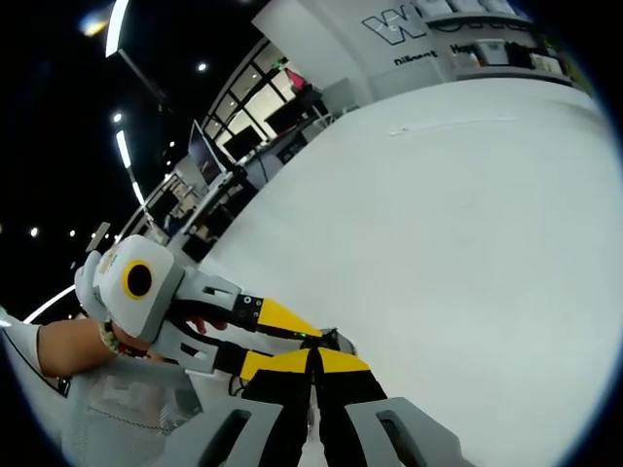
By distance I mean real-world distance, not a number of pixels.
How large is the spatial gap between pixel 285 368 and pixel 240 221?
53.8 centimetres

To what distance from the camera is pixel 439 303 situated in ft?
0.398

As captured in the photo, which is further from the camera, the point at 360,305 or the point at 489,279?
the point at 360,305

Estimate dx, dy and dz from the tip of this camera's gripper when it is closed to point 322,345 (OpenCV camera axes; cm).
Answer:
(0.2, 0.7, 0.8)

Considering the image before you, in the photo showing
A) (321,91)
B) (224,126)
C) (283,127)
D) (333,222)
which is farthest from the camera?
(224,126)

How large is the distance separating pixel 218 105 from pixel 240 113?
24.24 inches

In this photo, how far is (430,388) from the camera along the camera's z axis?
0.087m

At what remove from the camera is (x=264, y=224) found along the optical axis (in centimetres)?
42.5

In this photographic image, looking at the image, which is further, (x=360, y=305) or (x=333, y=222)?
(x=333, y=222)

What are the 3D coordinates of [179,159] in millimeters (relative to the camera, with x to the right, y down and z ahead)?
(-3413, -2276, 4051)

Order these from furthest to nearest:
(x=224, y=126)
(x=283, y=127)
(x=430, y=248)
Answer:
(x=224, y=126)
(x=283, y=127)
(x=430, y=248)

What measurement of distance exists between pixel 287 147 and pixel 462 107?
193.1 cm

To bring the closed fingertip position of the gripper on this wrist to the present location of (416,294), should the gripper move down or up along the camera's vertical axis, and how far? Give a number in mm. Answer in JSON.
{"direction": "up", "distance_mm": 27}

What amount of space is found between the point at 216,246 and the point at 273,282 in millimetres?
377

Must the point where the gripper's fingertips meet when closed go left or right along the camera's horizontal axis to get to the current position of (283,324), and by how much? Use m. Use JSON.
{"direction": "left", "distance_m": 0.025}

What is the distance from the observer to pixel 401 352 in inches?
4.55

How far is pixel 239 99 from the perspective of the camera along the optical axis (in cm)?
300.0

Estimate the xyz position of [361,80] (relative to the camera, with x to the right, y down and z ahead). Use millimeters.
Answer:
(474, -1677, 1498)

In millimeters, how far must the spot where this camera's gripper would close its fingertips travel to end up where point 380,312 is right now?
53

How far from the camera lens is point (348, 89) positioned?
1.628 metres

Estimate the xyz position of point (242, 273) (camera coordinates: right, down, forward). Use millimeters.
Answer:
(-119, 43, 329)

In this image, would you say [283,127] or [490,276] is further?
[283,127]

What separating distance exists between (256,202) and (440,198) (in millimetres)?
521

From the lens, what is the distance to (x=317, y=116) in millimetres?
2048

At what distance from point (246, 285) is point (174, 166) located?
5.577m

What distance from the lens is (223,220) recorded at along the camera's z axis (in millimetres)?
3118

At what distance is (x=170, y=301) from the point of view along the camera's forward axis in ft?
0.445
